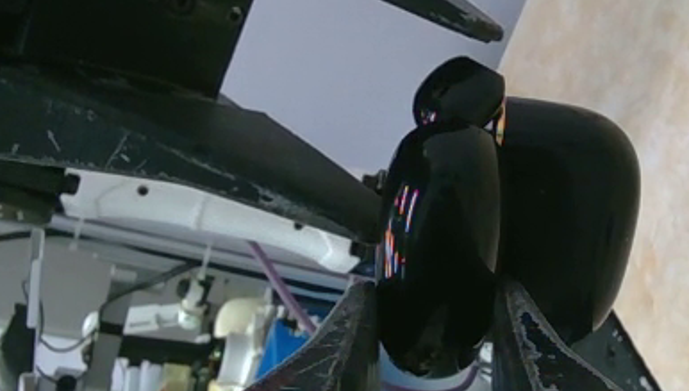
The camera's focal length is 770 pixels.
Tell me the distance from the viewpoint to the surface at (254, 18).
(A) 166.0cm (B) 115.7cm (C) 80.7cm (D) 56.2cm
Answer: (C) 80.7cm
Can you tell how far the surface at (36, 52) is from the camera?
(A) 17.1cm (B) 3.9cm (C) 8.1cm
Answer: (A) 17.1cm
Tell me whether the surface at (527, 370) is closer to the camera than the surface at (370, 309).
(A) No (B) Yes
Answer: (B) Yes
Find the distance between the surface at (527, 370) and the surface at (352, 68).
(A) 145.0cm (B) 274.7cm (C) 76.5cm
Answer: (C) 76.5cm
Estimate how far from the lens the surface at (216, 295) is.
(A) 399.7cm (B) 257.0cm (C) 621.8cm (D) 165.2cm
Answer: (D) 165.2cm
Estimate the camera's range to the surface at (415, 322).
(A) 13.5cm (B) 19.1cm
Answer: (A) 13.5cm
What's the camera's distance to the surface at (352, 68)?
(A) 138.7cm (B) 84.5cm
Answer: (B) 84.5cm
